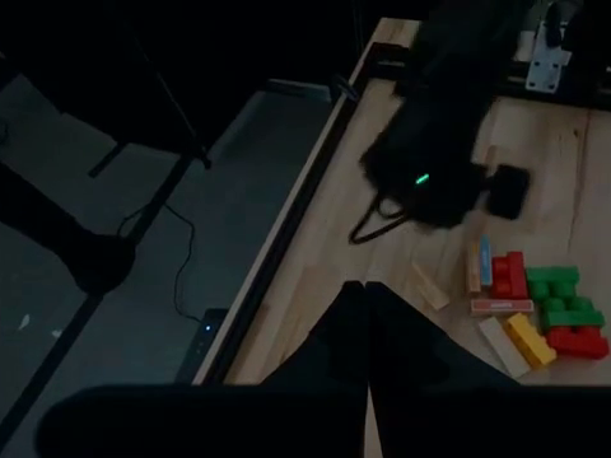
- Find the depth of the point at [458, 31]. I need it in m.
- About 0.312 m from the camera.
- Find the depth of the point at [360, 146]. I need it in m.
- About 0.725 m from the camera.
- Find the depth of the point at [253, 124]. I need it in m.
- About 2.072 m from the camera.
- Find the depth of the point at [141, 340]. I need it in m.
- About 1.577 m from the camera.
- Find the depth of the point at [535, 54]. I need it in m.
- About 0.729 m from the camera.
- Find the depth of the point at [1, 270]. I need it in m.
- About 1.906 m from the camera.
